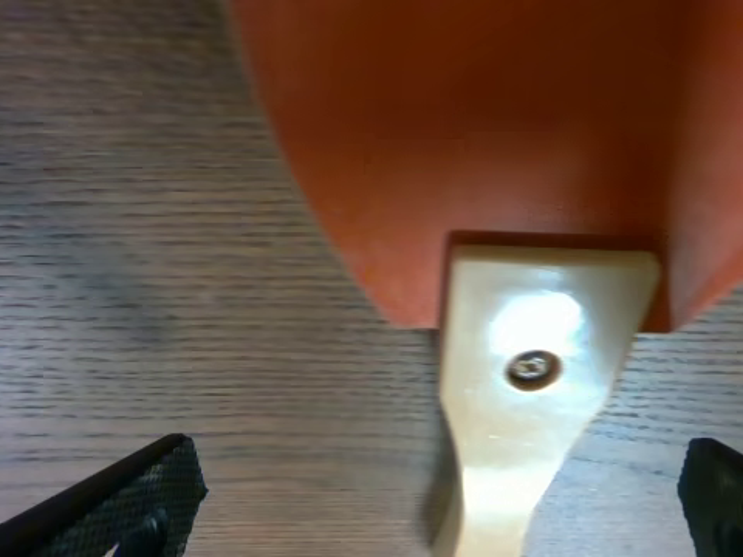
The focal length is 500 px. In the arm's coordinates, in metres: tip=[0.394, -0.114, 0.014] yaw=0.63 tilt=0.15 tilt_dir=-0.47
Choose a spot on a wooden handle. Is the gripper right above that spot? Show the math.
Wooden handle: at (548, 307)
Where the gripper would land: (428, 374)
Offset right in the image ≈ 0.020 m
Offset up in the image ≈ 0.031 m
Image right, in the arm's axes = (cos(yaw), sin(yaw)) = (cos(0.63), sin(0.63)) = (0.808, 0.589)
Image up, in the arm's axes = (-sin(yaw), cos(yaw)) = (-0.589, 0.808)
Move = offset right × image right + offset up × image up = 0.020 × (0.808, 0.589) + 0.031 × (-0.589, 0.808) = (-0.002, 0.037) m
Target = tip + move = (0.394, -0.114) + (-0.002, 0.037) = (0.392, -0.077) m
Length of the move = √((-0.002)² + 0.037²) = 0.037 m
Lined up (within 0.02 m)? 0.037 ≥ 0.02, so no
